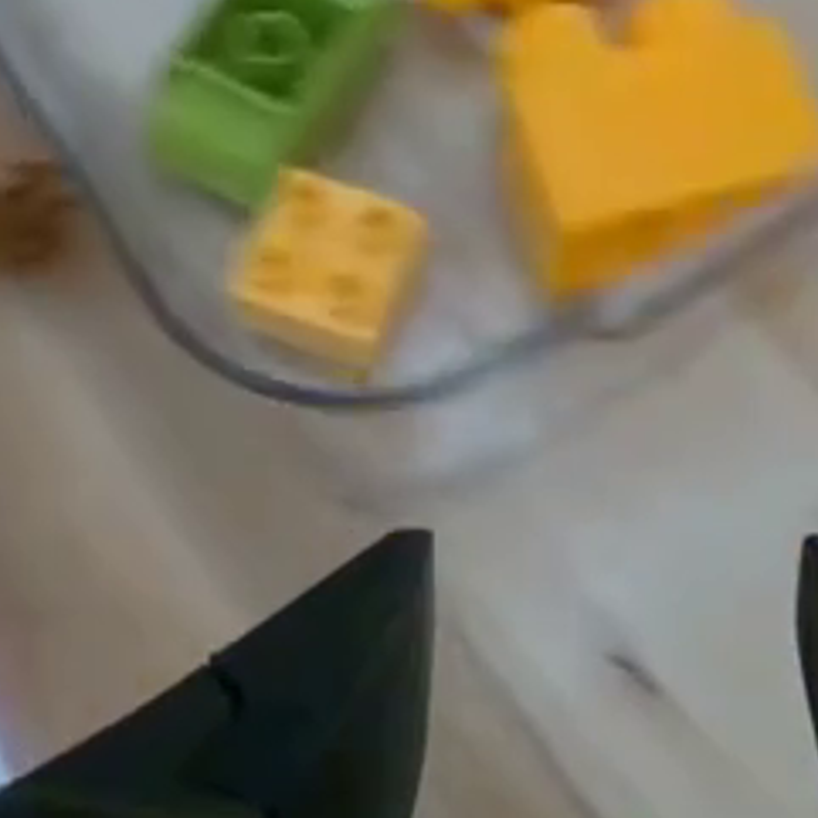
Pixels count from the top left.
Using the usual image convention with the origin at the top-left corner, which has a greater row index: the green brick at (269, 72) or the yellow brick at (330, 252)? the yellow brick
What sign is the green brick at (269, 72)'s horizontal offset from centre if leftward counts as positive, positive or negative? positive
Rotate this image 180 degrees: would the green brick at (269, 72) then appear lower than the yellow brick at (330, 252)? yes
